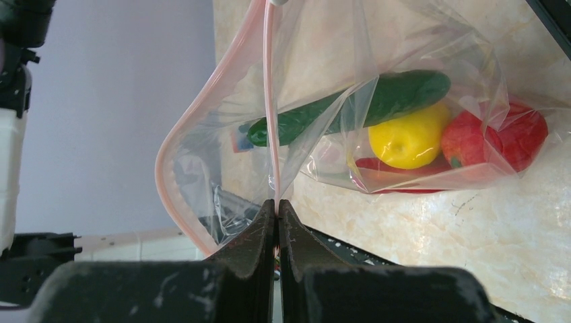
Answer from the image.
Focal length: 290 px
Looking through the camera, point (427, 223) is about 33.6cm away.
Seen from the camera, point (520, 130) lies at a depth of 21.2cm.
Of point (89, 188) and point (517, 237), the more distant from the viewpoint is point (89, 188).
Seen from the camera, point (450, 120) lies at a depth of 24.7cm.
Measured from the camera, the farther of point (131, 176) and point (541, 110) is point (131, 176).
